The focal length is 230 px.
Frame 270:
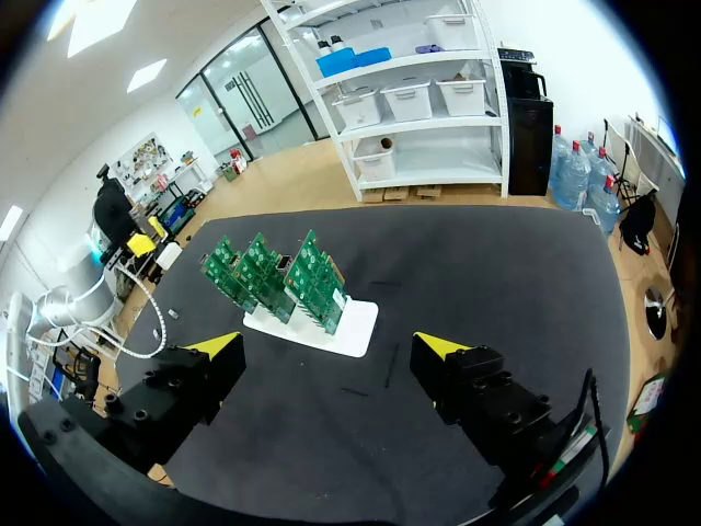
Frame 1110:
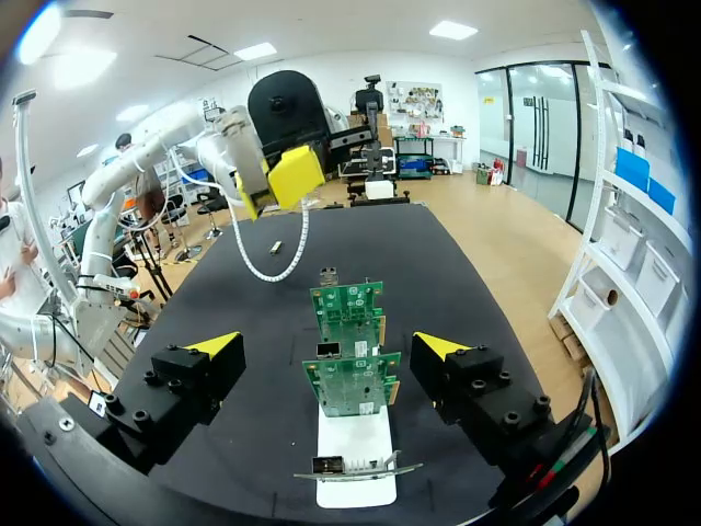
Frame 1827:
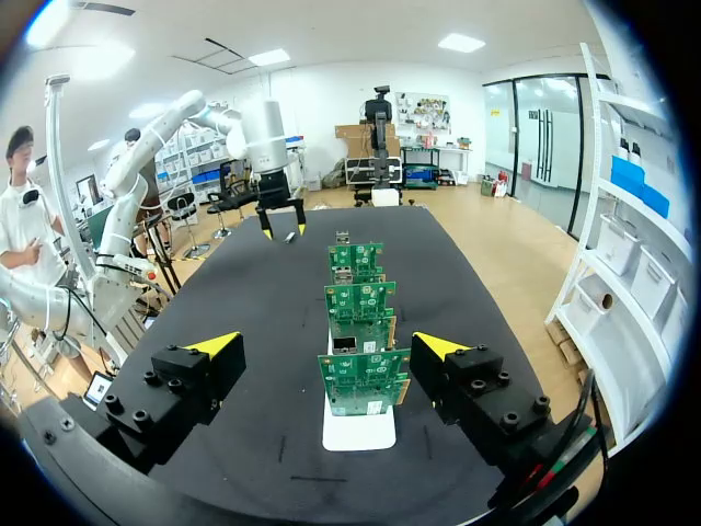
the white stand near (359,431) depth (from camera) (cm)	19.8
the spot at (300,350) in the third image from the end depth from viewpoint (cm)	31.0
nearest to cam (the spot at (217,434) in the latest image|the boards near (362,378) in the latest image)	boards near (362,378) in the latest image
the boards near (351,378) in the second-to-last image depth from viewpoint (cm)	14.8
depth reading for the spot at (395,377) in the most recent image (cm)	15.4
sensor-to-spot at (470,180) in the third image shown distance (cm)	399.5
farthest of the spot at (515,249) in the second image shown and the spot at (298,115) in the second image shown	spot at (515,249) in the second image shown
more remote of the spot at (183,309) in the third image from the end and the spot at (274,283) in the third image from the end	spot at (183,309) in the third image from the end
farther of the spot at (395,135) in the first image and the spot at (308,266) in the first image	spot at (395,135) in the first image
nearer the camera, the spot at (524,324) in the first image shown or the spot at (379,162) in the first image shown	spot at (524,324) in the first image shown
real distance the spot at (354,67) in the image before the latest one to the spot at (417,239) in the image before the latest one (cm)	409.5
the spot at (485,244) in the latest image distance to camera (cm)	192.1
